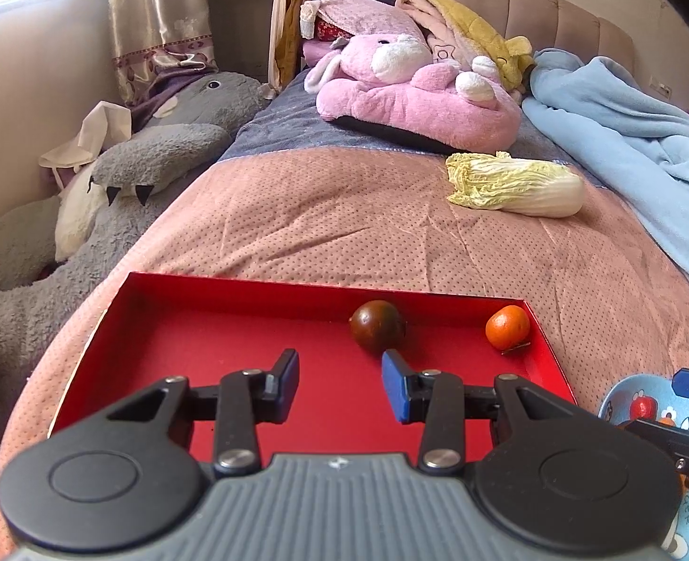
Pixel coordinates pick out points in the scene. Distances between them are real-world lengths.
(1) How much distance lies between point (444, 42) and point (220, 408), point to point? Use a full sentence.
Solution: The actual distance between point (444, 42) and point (220, 408) is close to 126 cm.
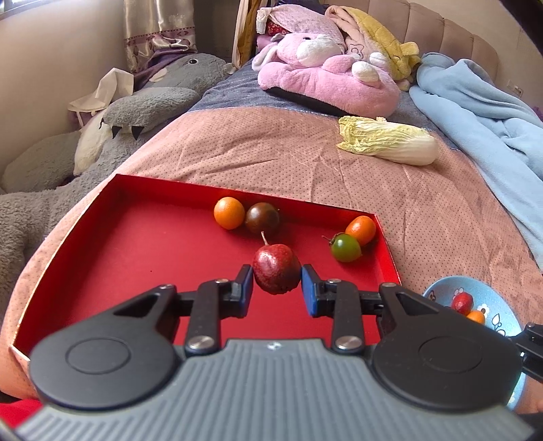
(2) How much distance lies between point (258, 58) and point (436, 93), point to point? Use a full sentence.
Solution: The actual distance between point (258, 58) and point (436, 93) is close to 69 cm.
